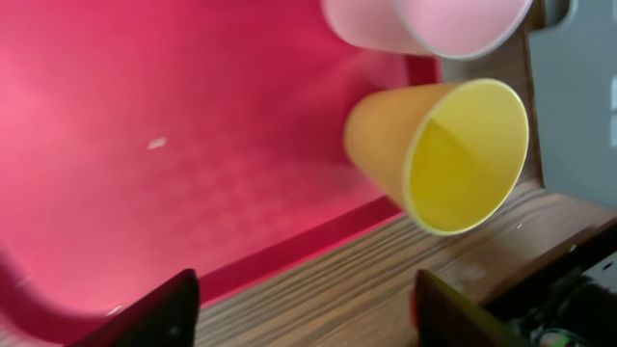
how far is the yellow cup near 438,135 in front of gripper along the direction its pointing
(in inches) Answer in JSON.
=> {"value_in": 4.6}
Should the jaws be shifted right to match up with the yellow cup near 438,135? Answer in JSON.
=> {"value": true}
